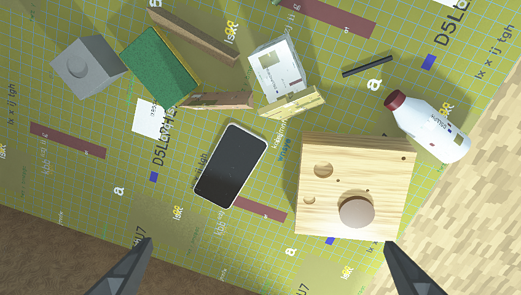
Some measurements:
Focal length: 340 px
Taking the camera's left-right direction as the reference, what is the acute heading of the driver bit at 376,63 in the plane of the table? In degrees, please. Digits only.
22
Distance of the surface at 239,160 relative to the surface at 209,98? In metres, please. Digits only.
0.127
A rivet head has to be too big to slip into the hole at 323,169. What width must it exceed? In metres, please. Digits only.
0.030
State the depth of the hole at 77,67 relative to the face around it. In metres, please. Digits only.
0.005
